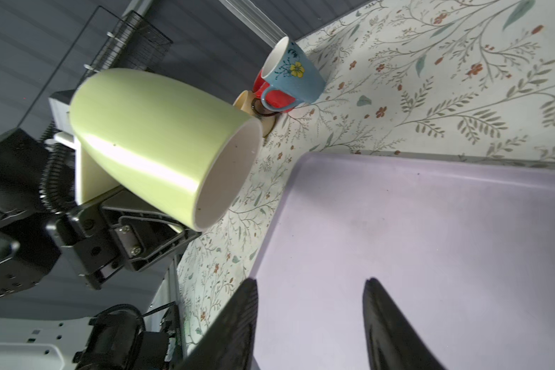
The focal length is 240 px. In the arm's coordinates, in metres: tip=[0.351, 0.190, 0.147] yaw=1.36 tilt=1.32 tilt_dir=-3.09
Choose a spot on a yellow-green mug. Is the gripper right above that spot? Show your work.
Yellow-green mug: at (171, 140)
Where the gripper would land: (445, 330)
Gap right in the picture ~ -0.049 m
Gap up in the picture ~ 0.071 m
Picture right, in the arm's axes = (cos(yaw), sin(yaw)) = (cos(1.36), sin(1.36)) = (0.209, 0.978)
Picture up, in the arm's axes = (-sin(yaw), cos(yaw)) = (-0.978, 0.209)
Move = gap right * picture right + gap up * picture up = -0.049 * (0.209, 0.978) + 0.071 * (-0.978, 0.209) = (-0.080, -0.033) m
New position = tip + move = (0.351, 0.190) + (-0.080, -0.033) = (0.271, 0.157) m
Distance to move = sqrt((-0.080)**2 + (-0.033)**2) = 0.087 m
Lined up (within 0.02 m)? 0.087 >= 0.02, so no
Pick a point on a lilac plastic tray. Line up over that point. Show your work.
Lilac plastic tray: at (514, 259)
Where the gripper would land: (445, 330)
Gap right in the picture ~ 0.057 m
Gap up in the picture ~ 0.031 m
Picture right, in the arm's axes = (cos(yaw), sin(yaw)) = (cos(1.36), sin(1.36)) = (0.209, 0.978)
Picture up, in the arm's axes = (-sin(yaw), cos(yaw)) = (-0.978, 0.209)
Move = gap right * picture right + gap up * picture up = 0.057 * (0.209, 0.978) + 0.031 * (-0.978, 0.209) = (-0.018, 0.062) m
New position = tip + move = (0.351, 0.190) + (-0.018, 0.062) = (0.333, 0.252) m
Distance to move = sqrt((-0.018)**2 + 0.062**2) = 0.065 m
Lined up before moving (within 0.02 m)? 0.065 >= 0.02, so no
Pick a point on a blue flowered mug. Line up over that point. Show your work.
Blue flowered mug: at (291, 74)
Where the gripper would land: (445, 330)
Gap right in the picture ~ -0.101 m
Gap up in the picture ~ 0.349 m
Picture right, in the arm's axes = (cos(yaw), sin(yaw)) = (cos(1.36), sin(1.36)) = (0.209, 0.978)
Picture up, in the arm's axes = (-sin(yaw), cos(yaw)) = (-0.978, 0.209)
Move = gap right * picture right + gap up * picture up = -0.101 * (0.209, 0.978) + 0.349 * (-0.978, 0.209) = (-0.362, -0.026) m
New position = tip + move = (0.351, 0.190) + (-0.362, -0.026) = (-0.011, 0.164) m
Distance to move = sqrt((-0.362)**2 + (-0.026)**2) = 0.363 m
Lined up before moving (within 0.02 m)? 0.363 >= 0.02, so no
